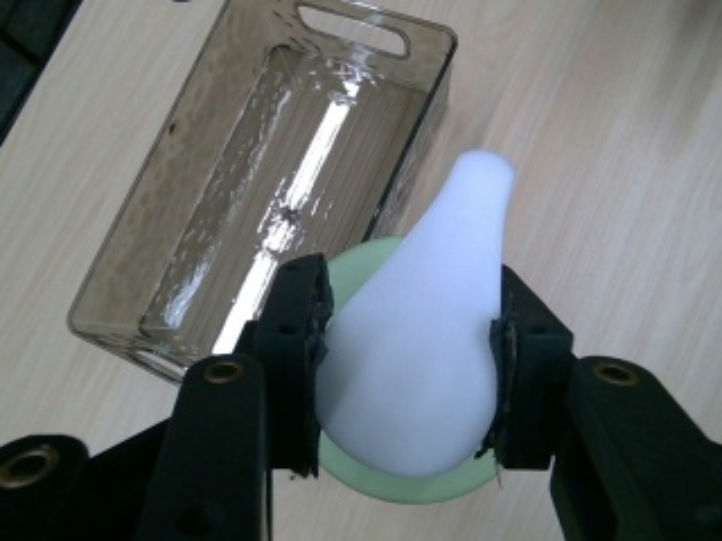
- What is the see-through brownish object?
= A plastic storage bin
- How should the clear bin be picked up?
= By its handle cutouts
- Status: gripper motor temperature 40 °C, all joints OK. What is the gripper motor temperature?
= The gripper motor temperature is 40 °C.
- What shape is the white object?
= It is shaped like a teardrop, with a rounded bulb and a narrow neck.
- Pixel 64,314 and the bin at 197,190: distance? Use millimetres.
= 148
